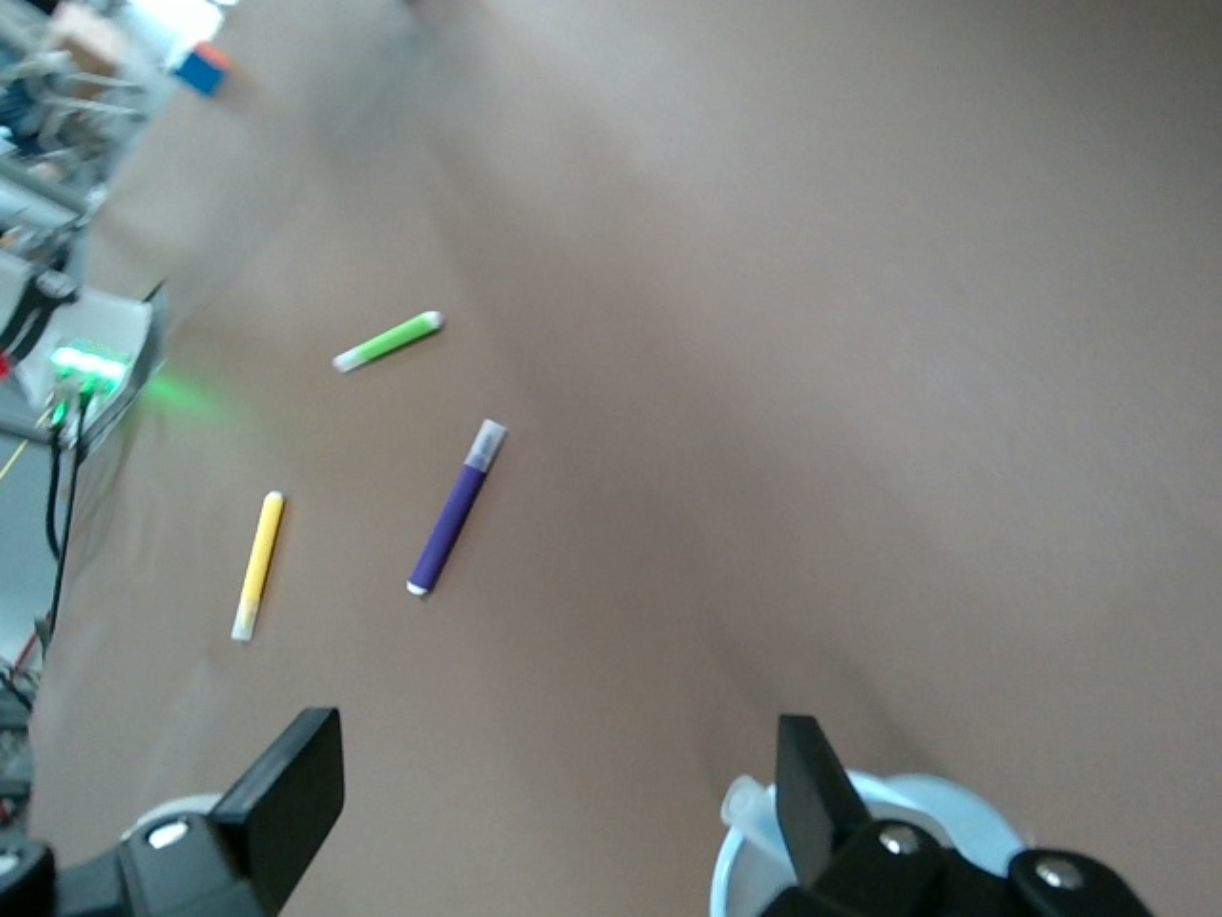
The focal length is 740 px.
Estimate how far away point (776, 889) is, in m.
0.24
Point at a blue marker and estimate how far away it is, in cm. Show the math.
Location: (461, 501)
Edge pixels: (415, 595), (496, 424)
Size in the image = √((496 − 415)² + (595 − 424)²) = 189 px
True size ≈ 13.1 cm
Distance from the camera = focal length × true size ÷ size in the image = 740 × 13.1 ÷ 189 = 51.3 cm
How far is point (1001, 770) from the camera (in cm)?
28.5
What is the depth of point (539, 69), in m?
0.65
